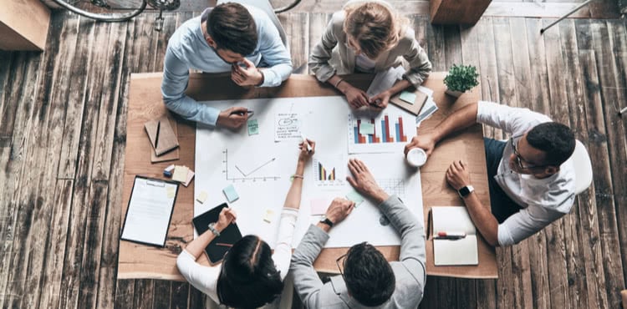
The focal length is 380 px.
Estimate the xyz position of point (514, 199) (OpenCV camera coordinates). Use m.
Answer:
(0.99, 0.22, 1.89)

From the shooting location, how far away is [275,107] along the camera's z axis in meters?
1.81

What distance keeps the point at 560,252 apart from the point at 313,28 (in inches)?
87.4

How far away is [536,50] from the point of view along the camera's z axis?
2721mm

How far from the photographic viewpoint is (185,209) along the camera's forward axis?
5.60ft

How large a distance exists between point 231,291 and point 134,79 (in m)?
1.10

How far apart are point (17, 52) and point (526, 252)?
12.2ft

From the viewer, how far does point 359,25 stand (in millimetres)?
1599

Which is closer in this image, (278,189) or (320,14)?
(278,189)

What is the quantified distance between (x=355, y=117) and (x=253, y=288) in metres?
0.89

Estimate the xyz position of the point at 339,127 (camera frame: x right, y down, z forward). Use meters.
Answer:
(0.12, -0.13, 1.80)

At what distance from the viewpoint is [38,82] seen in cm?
266

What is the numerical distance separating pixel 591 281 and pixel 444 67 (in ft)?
5.47

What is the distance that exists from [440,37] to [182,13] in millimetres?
1856

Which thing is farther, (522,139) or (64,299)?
(64,299)

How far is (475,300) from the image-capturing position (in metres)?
2.41

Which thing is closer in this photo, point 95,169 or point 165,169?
point 165,169

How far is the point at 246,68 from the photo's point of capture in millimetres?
1690

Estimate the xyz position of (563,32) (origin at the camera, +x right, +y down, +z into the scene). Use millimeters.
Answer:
(1789, -878, 2744)

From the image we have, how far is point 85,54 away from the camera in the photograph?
8.84 feet

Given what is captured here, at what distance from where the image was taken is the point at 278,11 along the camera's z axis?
2645 mm
